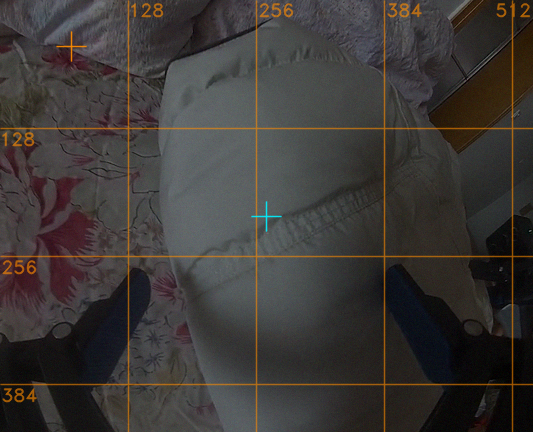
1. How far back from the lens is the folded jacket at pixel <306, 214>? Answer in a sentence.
The folded jacket at pixel <306, 214> sits about 10.5 cm away.
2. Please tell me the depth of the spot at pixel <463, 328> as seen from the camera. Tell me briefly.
Close to 6.6 cm.
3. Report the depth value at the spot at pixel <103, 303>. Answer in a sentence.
It's roughly 8.1 cm from the lens.
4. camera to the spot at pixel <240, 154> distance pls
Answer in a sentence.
That's 11.1 cm.
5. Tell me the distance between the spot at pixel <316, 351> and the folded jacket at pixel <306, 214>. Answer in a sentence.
It's about 5.2 cm.
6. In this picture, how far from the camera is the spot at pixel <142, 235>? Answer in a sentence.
The spot at pixel <142, 235> sits about 16.5 cm away.
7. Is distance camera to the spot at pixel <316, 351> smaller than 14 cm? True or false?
True
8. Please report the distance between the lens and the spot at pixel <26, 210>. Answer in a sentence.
The spot at pixel <26, 210> sits about 12.2 cm away.
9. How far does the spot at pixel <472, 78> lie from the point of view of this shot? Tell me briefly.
Estimated at 113.5 cm.
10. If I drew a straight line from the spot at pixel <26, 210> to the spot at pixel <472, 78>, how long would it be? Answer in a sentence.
It's about 183.0 cm.
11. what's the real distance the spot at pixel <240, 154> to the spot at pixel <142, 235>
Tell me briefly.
Straight line: 9.5 cm.
